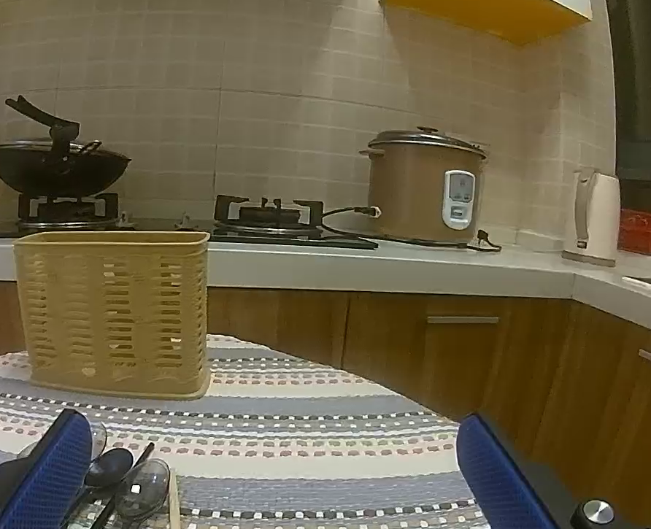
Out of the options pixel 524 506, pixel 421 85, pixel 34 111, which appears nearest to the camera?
pixel 524 506

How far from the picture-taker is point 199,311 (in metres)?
0.386

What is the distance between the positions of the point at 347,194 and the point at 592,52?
0.989m

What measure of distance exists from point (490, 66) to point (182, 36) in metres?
0.953

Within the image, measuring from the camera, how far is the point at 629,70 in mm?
1264

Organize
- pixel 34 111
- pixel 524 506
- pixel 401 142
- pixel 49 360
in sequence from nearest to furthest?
pixel 524 506, pixel 49 360, pixel 34 111, pixel 401 142

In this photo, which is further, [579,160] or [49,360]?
[579,160]

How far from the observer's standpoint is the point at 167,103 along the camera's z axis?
3.549ft

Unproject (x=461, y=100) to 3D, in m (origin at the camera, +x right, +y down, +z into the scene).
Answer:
(0.432, -0.514, 1.301)

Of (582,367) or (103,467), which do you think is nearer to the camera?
(103,467)

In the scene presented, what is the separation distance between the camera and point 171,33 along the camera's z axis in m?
1.051

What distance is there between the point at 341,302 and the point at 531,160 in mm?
1028

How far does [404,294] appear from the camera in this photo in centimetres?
69.0

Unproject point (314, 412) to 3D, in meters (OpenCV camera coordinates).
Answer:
(-0.008, 0.131, 0.384)

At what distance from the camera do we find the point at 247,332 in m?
0.634

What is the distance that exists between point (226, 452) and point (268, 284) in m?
0.324

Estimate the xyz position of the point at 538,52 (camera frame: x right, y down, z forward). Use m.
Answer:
(0.716, -0.704, 1.251)

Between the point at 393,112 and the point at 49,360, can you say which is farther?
the point at 393,112

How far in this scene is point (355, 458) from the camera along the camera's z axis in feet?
1.036

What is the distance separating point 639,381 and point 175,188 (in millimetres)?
1128

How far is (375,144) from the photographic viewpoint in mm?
996

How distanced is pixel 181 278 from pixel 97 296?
0.079m

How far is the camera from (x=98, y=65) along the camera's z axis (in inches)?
39.79
